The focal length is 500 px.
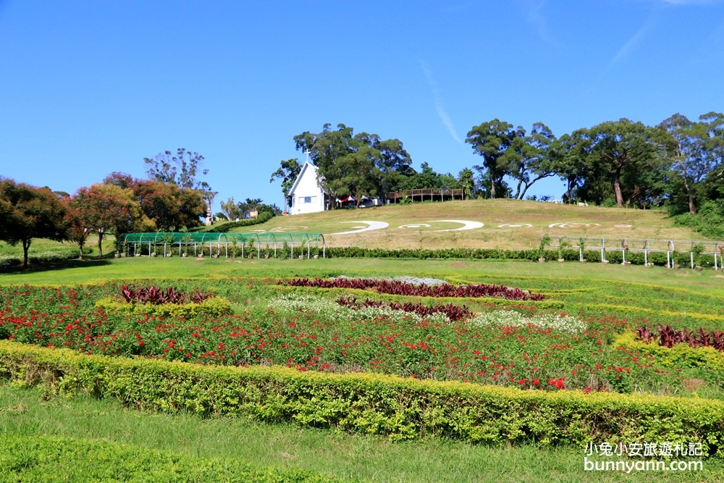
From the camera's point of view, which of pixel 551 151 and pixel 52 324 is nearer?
pixel 52 324

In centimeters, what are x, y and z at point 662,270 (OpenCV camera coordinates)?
(1464, 141, 2458)

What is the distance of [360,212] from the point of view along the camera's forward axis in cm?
6116

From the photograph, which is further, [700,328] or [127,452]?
[700,328]

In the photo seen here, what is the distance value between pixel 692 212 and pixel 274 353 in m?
46.1

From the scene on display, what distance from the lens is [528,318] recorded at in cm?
1096

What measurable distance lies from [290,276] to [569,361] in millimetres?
12636

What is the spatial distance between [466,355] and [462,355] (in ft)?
0.19

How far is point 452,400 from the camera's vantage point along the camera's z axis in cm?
549

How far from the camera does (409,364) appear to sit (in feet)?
21.7

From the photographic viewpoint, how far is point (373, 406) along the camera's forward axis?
564 centimetres

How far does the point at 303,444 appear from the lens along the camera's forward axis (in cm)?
538

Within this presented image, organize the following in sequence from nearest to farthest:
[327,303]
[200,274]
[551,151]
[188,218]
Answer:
[327,303] → [200,274] → [188,218] → [551,151]

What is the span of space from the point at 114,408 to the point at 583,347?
663 cm

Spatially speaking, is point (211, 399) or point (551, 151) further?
point (551, 151)

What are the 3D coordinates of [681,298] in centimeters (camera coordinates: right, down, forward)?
(963, 172, 1517)

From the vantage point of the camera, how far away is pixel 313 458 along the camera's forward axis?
4.99m

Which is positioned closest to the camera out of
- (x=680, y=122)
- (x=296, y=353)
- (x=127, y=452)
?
(x=127, y=452)

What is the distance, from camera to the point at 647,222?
141ft

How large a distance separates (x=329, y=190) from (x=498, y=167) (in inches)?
935

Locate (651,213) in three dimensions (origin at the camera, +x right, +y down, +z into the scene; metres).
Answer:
(27.68, -2.70, 48.09)

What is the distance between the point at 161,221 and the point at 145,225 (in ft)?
23.4

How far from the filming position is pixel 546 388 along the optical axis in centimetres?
618
